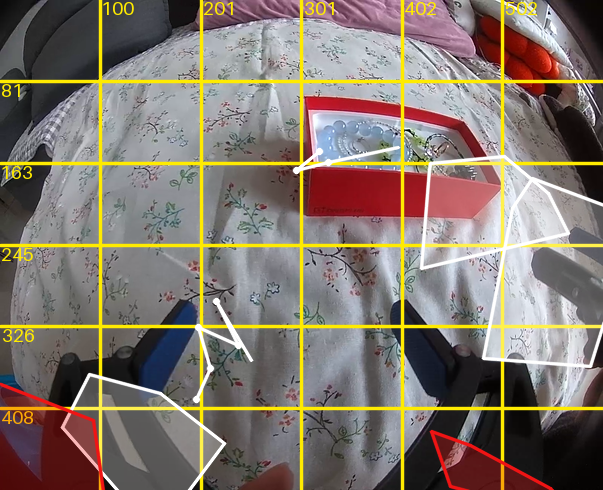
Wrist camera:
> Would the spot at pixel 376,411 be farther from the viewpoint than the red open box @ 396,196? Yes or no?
no
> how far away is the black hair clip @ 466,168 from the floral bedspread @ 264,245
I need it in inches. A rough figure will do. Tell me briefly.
Close to 7 inches.
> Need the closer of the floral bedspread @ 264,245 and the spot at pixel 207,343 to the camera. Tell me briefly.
Going with the spot at pixel 207,343.
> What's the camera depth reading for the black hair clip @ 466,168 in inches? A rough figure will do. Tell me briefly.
The depth is 6 inches.
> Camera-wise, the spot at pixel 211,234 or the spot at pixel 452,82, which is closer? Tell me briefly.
the spot at pixel 211,234
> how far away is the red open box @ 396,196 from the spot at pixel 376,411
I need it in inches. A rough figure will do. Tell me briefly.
Best guess: 6 inches.
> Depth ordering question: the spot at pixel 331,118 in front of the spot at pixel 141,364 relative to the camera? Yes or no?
no
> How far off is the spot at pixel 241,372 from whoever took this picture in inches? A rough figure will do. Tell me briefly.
5 inches.
